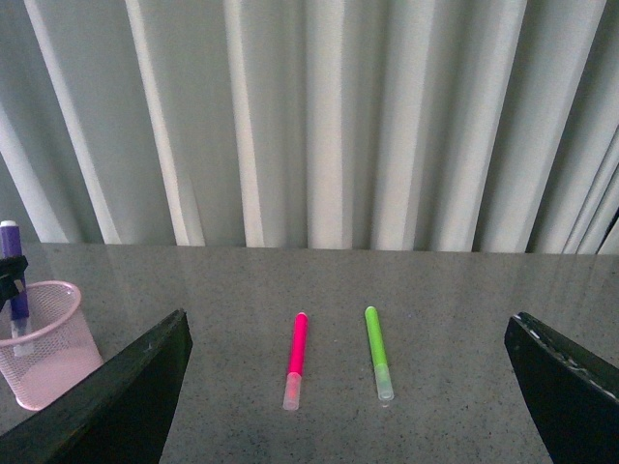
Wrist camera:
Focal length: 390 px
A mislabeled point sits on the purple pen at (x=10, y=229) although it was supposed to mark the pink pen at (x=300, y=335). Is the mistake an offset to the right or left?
Left.
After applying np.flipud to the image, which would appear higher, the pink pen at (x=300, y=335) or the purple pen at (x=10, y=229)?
The pink pen.
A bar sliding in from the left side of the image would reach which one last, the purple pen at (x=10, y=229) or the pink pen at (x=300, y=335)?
The pink pen.
